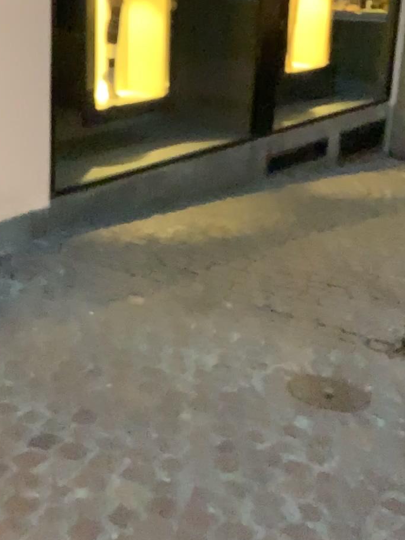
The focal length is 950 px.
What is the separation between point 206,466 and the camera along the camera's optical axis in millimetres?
2814

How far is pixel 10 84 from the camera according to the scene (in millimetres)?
4412

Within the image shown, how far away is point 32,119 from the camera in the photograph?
15.1 feet

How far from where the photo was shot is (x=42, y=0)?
14.5ft

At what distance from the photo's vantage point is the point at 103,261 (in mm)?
4567

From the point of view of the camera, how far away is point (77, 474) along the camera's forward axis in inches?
106

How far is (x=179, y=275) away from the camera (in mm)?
4501

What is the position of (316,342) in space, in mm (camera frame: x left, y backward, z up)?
(-457, -3866, -285)

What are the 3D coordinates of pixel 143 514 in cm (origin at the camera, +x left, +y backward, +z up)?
(15, -254, -64)

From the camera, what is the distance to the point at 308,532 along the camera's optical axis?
2.53 m

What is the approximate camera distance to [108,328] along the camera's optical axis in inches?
149
